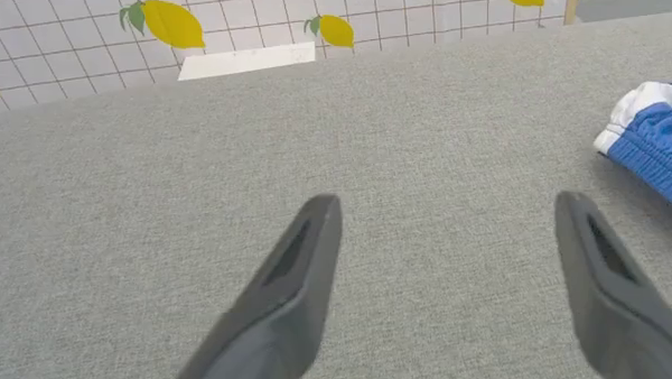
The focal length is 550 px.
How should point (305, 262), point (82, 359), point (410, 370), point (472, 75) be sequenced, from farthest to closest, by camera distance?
point (472, 75) → point (82, 359) → point (410, 370) → point (305, 262)

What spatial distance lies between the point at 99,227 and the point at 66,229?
0.019 m

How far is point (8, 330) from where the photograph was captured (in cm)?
27.3

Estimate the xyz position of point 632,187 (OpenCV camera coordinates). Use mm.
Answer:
(156, -1, 266)

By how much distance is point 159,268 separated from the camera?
0.922ft

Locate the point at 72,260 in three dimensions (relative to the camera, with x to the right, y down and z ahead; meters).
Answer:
(-0.131, 0.035, 0.297)

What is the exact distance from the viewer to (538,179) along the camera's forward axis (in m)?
0.281

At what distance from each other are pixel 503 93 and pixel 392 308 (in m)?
0.185

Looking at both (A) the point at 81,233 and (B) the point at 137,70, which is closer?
(A) the point at 81,233

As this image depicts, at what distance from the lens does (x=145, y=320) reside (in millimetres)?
261

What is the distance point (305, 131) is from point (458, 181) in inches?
4.27

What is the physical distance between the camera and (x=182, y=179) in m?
0.331

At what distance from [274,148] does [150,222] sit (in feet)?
0.265

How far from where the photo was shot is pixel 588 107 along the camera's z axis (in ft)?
1.061

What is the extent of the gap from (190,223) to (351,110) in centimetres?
12.6

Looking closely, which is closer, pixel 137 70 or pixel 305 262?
pixel 305 262

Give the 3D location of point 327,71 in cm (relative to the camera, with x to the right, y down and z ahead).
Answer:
(-0.6, -9.2, 42.2)

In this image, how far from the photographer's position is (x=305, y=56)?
2.920ft

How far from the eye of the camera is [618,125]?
26.1 cm

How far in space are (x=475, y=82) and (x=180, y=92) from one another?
0.221 metres

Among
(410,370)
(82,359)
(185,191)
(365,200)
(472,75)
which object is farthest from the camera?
(472,75)

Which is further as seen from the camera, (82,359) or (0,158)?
(0,158)

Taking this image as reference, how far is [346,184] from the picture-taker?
302 millimetres
